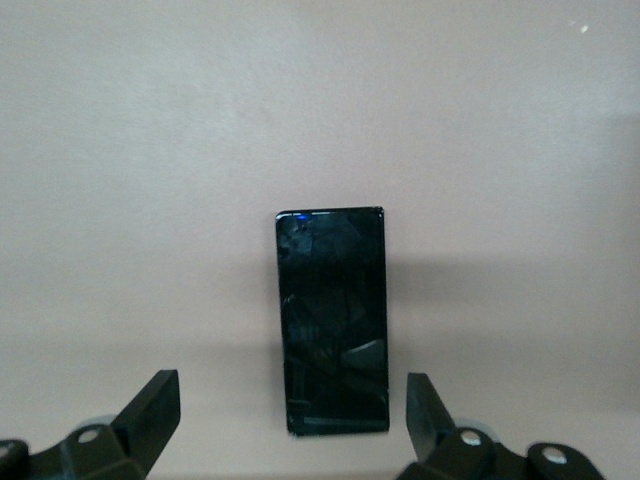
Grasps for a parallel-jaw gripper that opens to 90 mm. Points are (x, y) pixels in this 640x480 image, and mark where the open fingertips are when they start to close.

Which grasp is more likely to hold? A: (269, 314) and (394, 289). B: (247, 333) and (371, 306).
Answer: A

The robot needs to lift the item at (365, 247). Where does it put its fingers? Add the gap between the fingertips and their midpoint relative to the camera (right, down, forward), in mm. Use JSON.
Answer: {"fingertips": [[266, 323], [398, 316]], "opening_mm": 90, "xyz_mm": [7, 53, 264]}

